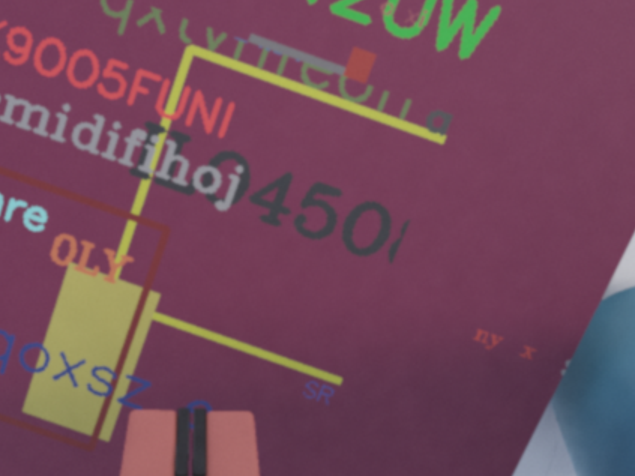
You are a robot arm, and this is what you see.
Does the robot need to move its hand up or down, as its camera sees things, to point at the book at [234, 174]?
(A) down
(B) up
(B) up
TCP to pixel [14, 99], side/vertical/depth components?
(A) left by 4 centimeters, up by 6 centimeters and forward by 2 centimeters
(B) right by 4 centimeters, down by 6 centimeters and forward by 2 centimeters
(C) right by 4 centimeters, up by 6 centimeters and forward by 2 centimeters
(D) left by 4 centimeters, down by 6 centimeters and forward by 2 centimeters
(A) left by 4 centimeters, up by 6 centimeters and forward by 2 centimeters
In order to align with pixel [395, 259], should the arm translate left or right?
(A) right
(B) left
(A) right
